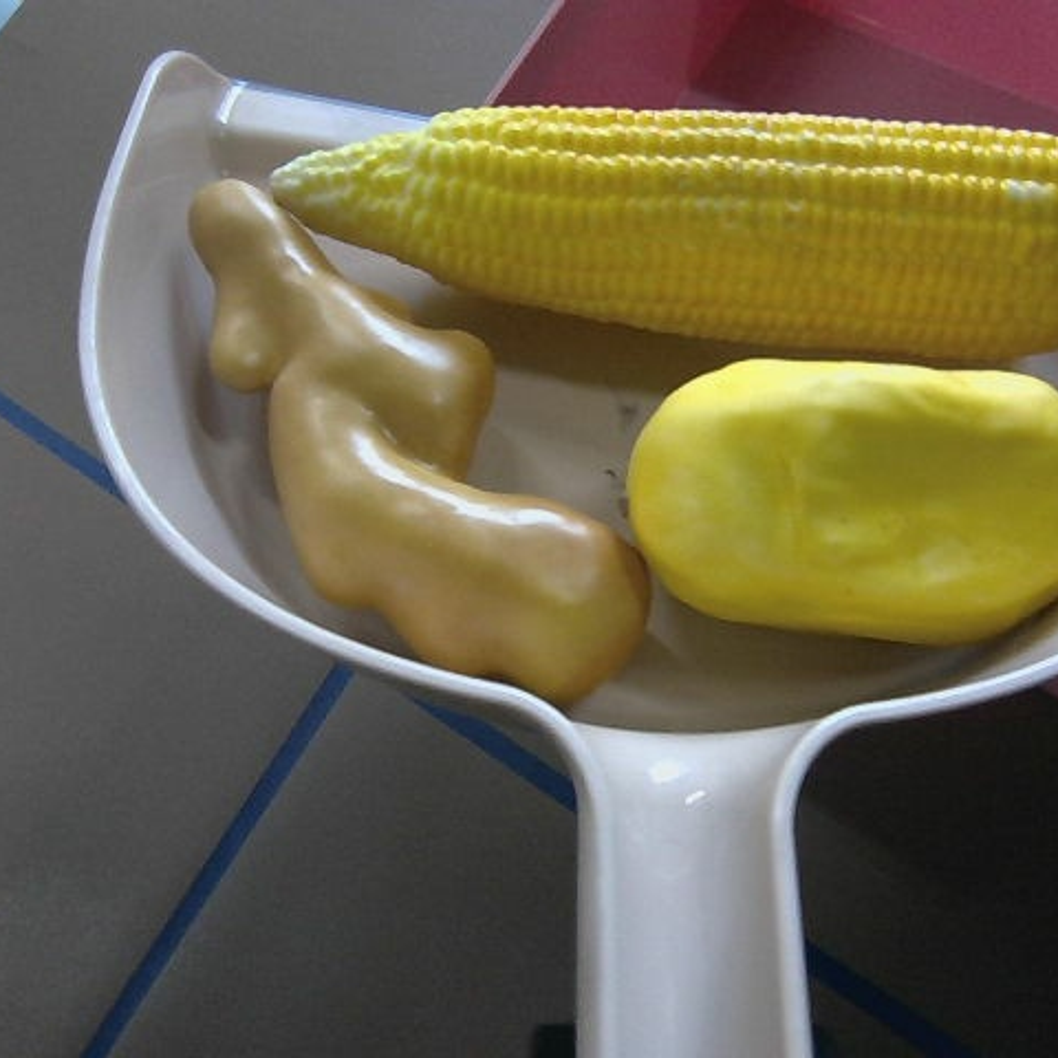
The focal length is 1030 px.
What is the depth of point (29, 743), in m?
0.475
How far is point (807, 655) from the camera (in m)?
0.203
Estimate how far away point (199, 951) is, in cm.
43.6
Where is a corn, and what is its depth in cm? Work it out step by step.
Pixel: (772, 230)
Opposite edges: (695, 335), (709, 111)
Apparent span = √((709 − 695)² + (335 − 111)²) = 224 px
Real span ≈ 4.5 cm
Distance from the camera = focal length × real span ÷ apparent span = 1030 × 4.5 ÷ 224 = 20.7 cm
